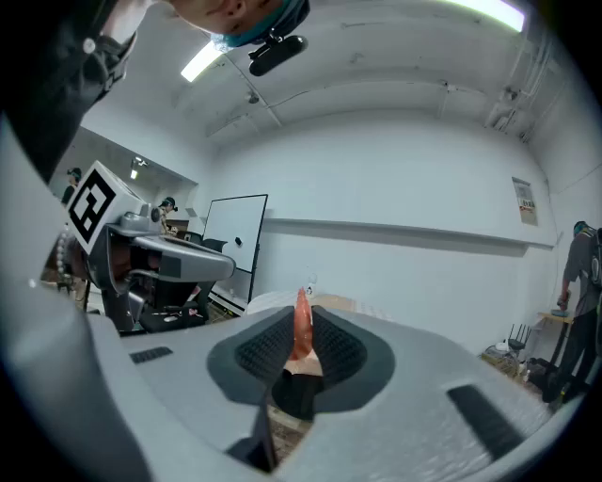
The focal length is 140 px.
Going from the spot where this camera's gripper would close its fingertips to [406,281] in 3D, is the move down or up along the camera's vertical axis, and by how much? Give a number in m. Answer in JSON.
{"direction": "down", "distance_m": 0.324}

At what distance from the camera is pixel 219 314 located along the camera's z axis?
1.823 meters

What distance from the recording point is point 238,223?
5.333 ft

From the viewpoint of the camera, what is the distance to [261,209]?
1.501 metres

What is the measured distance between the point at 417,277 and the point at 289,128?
2.444 metres

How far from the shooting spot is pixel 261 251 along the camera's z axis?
1.788 m

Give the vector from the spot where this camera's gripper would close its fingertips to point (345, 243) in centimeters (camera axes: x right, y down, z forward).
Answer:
(44.0, 0.2, 124.3)

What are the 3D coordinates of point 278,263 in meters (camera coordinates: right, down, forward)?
(-0.266, 0.300, 1.648)

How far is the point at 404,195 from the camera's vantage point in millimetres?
1047

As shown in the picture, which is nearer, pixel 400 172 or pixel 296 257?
pixel 400 172

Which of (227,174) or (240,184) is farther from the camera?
(227,174)

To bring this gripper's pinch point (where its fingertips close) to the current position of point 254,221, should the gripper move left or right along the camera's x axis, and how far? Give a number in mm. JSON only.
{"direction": "left", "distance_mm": 510}

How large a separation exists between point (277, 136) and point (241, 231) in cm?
154.5

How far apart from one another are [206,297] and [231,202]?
1242mm

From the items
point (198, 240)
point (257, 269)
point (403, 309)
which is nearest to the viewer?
point (403, 309)

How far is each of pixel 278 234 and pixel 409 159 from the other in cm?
162.3

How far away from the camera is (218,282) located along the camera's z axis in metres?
2.060

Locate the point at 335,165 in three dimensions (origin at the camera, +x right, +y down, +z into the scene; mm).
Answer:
(360, -769, 1389)

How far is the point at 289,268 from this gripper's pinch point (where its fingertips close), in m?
1.505

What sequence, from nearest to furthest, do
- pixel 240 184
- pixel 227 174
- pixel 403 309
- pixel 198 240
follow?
pixel 403 309, pixel 198 240, pixel 240 184, pixel 227 174

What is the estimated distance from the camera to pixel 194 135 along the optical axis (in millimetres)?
2060

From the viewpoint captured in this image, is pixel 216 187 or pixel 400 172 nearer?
pixel 400 172

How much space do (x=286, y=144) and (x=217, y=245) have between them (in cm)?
157.8

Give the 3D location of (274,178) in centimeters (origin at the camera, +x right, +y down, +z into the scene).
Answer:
(-34.9, -76.1, 172.5)

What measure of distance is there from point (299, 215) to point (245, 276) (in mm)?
1119

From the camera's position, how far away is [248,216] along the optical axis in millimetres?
1565

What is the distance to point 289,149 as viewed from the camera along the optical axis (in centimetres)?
172.0
